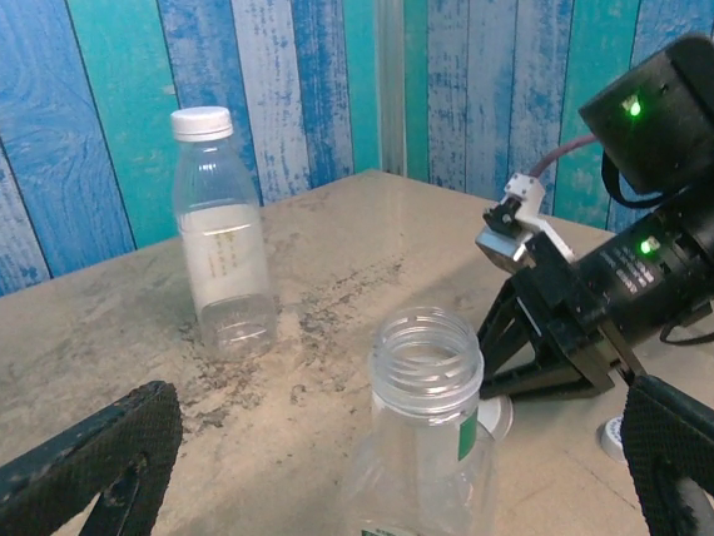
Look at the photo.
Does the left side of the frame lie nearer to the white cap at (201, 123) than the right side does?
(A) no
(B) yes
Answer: (B)
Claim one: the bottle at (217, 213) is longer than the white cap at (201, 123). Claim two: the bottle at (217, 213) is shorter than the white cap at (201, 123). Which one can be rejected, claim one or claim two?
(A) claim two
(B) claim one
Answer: (A)
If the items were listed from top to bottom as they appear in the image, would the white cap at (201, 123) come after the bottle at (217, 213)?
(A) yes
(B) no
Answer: (B)
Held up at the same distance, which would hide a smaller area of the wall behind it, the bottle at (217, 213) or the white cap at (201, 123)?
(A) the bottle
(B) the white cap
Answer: (B)
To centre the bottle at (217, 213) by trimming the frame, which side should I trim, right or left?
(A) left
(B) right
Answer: (B)
